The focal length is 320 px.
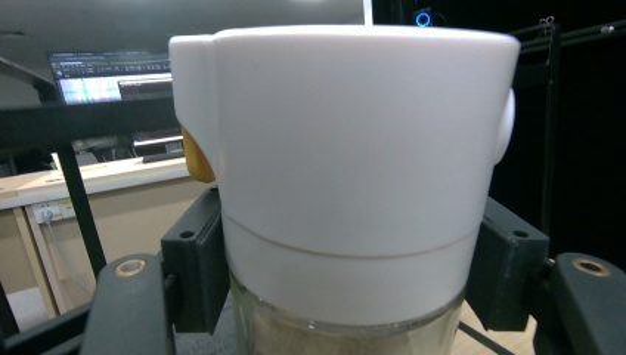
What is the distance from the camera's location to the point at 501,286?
72mm

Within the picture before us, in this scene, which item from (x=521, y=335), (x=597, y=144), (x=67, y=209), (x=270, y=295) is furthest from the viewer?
(x=67, y=209)

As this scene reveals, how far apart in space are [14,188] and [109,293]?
1.424 metres

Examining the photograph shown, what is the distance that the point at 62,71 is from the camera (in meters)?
3.023

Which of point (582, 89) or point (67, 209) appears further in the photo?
point (67, 209)

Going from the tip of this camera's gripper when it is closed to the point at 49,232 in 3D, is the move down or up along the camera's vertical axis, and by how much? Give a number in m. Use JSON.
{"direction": "down", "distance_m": 0.183}

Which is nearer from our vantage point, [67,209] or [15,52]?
[67,209]

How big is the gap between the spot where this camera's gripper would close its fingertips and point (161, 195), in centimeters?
126.7

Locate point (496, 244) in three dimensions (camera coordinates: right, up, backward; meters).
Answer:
(0.042, -0.015, -0.072)

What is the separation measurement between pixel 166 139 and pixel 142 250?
20.87 inches

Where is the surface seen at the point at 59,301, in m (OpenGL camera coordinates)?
(-0.899, -0.435, -1.127)

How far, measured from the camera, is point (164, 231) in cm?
126.1

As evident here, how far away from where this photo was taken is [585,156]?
2.585ft

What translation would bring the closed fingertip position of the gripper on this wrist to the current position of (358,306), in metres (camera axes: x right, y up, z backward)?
(-0.001, -0.017, 0.053)

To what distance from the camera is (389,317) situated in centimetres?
6.2

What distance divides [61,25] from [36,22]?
20.1 centimetres

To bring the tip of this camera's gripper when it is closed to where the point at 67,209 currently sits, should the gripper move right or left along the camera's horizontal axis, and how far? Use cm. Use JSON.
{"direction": "left", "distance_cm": 86.8}

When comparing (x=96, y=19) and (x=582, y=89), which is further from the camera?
(x=96, y=19)

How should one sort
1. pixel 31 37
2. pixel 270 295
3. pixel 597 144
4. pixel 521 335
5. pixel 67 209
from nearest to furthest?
pixel 270 295 < pixel 521 335 < pixel 597 144 < pixel 67 209 < pixel 31 37

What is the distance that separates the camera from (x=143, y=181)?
1.193 metres

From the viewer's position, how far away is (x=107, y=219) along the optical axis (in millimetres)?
1172

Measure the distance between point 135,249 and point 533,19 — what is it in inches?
60.54

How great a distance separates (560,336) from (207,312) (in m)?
0.074

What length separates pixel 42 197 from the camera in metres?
1.071

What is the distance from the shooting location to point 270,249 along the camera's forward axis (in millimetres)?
62

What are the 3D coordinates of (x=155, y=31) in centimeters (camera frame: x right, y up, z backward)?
(-173.9, 161.3, -351.5)

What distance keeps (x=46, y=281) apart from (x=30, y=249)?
0.128m
